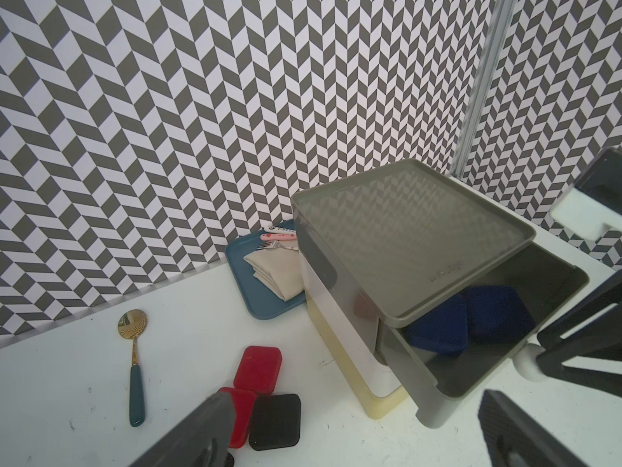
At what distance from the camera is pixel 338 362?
37.3cm

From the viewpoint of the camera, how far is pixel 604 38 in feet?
1.50

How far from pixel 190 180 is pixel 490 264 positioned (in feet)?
1.55

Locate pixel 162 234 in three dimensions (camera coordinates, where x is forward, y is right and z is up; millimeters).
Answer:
(514, -267, -4)

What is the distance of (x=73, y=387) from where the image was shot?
40.6 cm

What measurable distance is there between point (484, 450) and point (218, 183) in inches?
22.04

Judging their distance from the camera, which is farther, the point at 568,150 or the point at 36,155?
the point at 568,150

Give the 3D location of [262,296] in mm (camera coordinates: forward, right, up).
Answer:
(483, -84, -110)

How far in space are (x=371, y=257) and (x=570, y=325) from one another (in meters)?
0.16

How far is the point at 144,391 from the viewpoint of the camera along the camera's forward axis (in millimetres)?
383

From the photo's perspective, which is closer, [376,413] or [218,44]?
[376,413]

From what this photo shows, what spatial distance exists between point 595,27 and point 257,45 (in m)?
0.65

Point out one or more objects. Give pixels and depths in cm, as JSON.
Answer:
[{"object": "gold spoon", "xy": [135, 347], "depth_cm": 43.5}, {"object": "table", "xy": [49, 384], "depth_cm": 41.2}, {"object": "blue tray", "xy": [267, 299], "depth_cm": 47.8}, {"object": "drawer", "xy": [413, 226], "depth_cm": 27.7}, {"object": "black brooch box", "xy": [275, 420], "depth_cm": 32.6}]

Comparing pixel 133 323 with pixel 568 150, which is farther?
pixel 568 150

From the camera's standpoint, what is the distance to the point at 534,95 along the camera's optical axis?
23.19 inches

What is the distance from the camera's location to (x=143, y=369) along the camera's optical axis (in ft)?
1.35

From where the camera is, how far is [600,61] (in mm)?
472

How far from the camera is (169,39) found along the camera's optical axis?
0.39 meters
